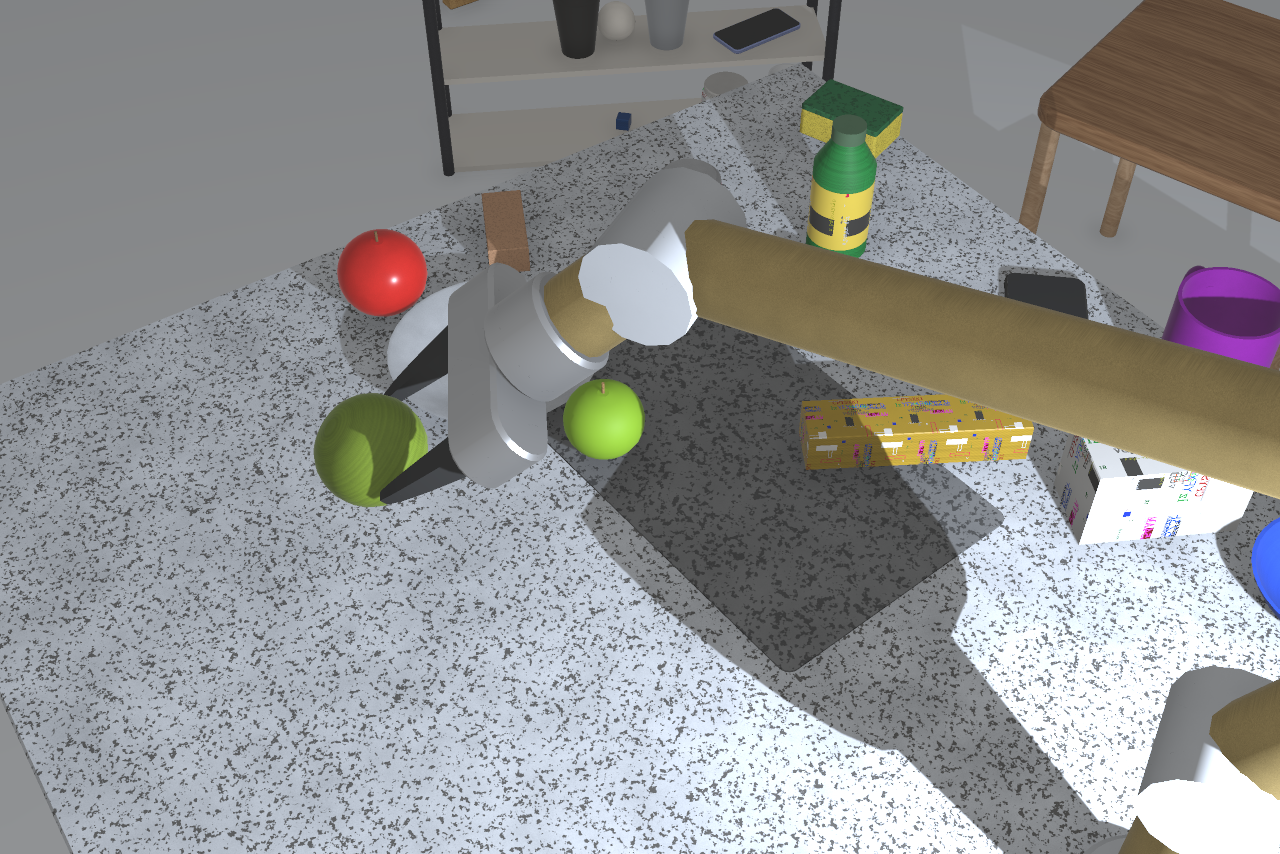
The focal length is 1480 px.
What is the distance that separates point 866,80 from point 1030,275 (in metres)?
1.62

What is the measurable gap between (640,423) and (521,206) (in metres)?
0.31

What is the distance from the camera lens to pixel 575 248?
1.37 meters

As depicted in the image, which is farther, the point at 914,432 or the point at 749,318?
the point at 914,432

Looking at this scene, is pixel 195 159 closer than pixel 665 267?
No

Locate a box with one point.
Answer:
[908, 432]

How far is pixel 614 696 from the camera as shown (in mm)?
1036

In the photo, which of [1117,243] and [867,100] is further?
[1117,243]

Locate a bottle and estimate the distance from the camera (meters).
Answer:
[842,189], 1.297 meters

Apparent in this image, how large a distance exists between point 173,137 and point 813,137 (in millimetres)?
1641

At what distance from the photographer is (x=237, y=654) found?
1.06 m

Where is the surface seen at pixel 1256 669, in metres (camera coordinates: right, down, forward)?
(0.437, 0.172, 1.049)

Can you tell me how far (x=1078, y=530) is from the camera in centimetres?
112.5

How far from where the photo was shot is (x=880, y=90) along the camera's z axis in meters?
2.83

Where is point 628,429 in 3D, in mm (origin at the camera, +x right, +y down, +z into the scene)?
(-9, 2, 1153)

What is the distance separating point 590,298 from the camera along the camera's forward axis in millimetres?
838

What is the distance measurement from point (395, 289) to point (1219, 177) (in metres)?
1.15

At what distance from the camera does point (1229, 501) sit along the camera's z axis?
3.636 feet

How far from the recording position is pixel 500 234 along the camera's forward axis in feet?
4.41
